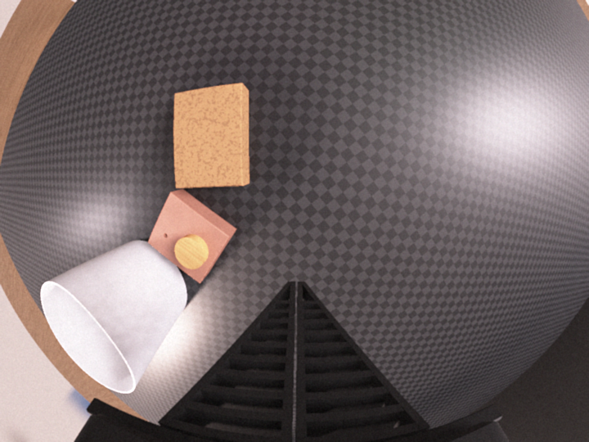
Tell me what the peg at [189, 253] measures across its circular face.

Around 2.7 cm

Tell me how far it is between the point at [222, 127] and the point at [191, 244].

Around 9.0 cm

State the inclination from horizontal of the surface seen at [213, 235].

Around 0 degrees

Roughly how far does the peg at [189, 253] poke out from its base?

Around 0.9 cm

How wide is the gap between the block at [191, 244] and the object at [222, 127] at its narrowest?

Around 0.6 cm

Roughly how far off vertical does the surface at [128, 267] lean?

Around 3 degrees

